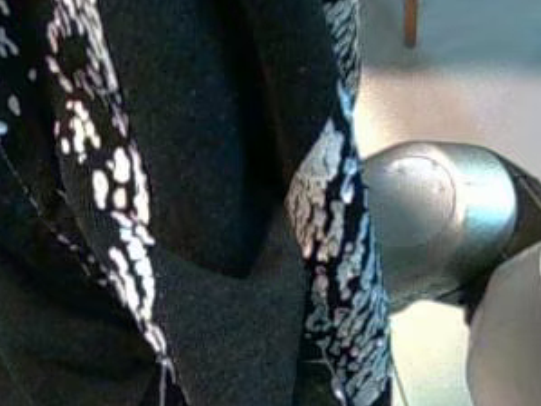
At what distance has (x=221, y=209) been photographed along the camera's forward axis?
3.15 inches

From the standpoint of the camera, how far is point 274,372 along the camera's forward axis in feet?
0.26

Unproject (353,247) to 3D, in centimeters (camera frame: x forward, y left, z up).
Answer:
(9.0, -1.0, -0.5)

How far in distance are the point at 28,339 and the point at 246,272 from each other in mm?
51

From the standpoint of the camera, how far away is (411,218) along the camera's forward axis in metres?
0.35

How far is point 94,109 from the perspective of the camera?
0.08 m

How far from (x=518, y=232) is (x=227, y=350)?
1.002 ft

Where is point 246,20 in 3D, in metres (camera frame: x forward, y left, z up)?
(0.077, 0.003, 0.019)

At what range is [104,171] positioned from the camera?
0.08 m

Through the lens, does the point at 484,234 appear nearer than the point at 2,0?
No

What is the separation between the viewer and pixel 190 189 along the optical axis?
3.11 inches

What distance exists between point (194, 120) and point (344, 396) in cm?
3.4

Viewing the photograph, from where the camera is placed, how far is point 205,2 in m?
0.07

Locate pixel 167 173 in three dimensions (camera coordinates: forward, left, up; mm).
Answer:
(78, 11, 3)

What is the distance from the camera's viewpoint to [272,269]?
8.2 centimetres

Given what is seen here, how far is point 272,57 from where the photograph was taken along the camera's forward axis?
0.254 ft
